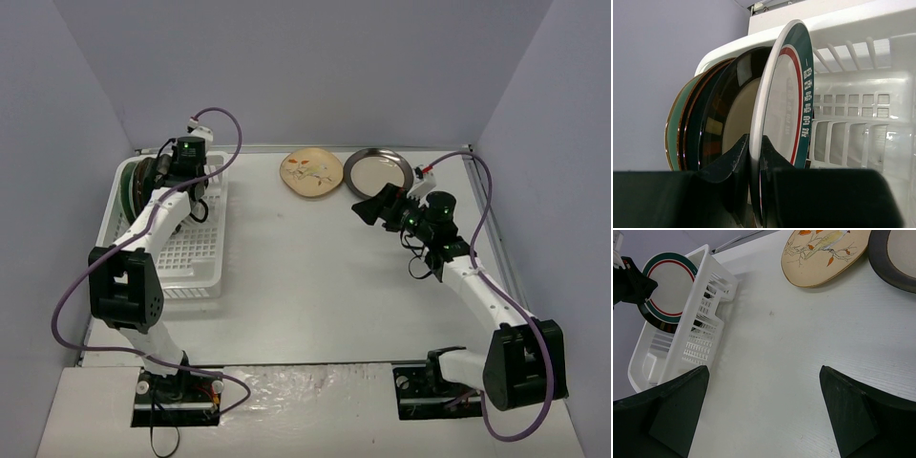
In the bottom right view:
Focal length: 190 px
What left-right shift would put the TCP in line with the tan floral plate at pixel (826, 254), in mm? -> Right by 130 millimetres.
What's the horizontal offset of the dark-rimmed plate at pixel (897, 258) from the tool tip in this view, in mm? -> Right by 207 millimetres.
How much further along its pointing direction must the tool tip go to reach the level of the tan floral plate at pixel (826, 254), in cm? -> About 31.2 centimetres.
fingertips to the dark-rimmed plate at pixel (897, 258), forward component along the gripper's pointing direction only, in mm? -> About 206 millimetres.
